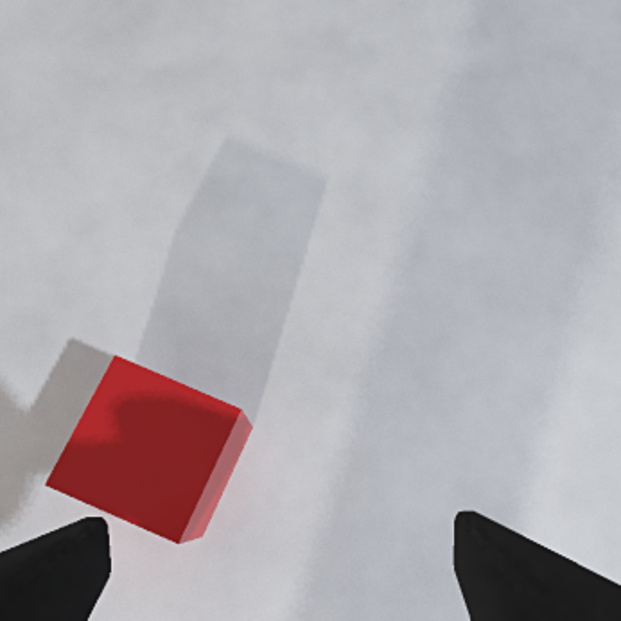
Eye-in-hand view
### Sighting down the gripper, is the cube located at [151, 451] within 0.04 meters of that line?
no

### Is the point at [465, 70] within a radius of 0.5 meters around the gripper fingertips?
yes

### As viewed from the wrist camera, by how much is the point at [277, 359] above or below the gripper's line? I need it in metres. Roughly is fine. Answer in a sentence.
Looking through the wrist camera, the vertical separation between the gripper's forward line and the point at [277, 359] is 0.02 meters up.

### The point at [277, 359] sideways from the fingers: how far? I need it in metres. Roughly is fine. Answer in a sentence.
To be in line with the point at [277, 359], the fingertips should slide 0.01 meters to the left.

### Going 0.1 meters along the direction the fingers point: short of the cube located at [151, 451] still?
no

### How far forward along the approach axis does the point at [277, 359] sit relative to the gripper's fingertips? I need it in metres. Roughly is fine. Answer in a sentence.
Looking down the gripper's axis, the fingertips are behind the point at [277, 359] by 0.14 meters.

